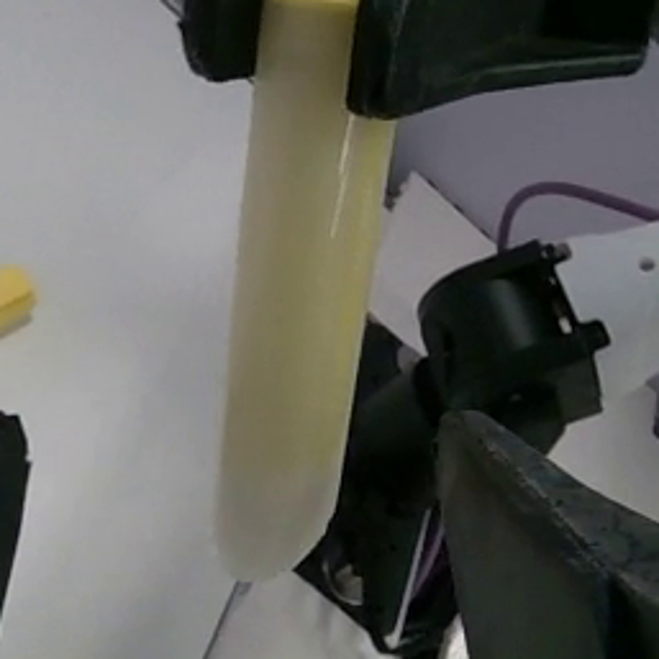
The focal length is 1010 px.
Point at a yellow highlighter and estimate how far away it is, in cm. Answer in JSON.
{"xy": [319, 157], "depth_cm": 11.6}
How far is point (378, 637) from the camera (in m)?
0.477
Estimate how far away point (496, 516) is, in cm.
11.3
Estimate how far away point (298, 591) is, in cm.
46.4
